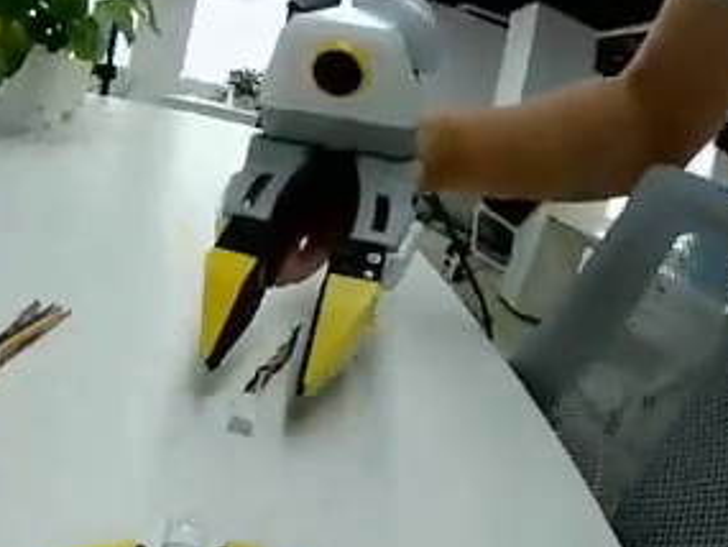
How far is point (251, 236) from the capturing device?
21.7cm

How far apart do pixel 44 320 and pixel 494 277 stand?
4124 millimetres

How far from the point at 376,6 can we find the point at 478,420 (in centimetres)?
20.5

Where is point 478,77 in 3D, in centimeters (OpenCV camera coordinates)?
(132.3, -200.6, 539.5)

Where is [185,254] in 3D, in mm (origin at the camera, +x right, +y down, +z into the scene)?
(-113, -13, 330)

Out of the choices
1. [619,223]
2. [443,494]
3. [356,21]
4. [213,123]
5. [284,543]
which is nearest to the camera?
[284,543]

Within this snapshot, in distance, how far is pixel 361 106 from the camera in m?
0.238

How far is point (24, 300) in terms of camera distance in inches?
8.06

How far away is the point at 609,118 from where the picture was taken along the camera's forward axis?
1.180 feet

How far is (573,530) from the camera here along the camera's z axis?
0.613ft

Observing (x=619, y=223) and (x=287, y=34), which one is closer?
(x=287, y=34)

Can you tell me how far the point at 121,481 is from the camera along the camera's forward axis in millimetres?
133

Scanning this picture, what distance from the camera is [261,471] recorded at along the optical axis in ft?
0.530

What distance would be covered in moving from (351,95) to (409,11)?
5.8 cm

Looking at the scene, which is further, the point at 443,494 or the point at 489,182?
the point at 489,182

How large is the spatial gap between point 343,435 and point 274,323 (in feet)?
0.306

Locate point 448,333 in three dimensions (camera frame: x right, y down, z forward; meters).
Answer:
(0.057, 0.038, 0.355)

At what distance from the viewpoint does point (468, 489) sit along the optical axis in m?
0.192

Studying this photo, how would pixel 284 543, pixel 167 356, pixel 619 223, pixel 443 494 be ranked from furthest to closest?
pixel 619 223, pixel 167 356, pixel 443 494, pixel 284 543

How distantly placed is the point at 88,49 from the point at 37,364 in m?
0.594

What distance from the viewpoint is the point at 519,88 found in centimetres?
488.9

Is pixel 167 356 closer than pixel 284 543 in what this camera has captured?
No

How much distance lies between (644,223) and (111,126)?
2.807 ft
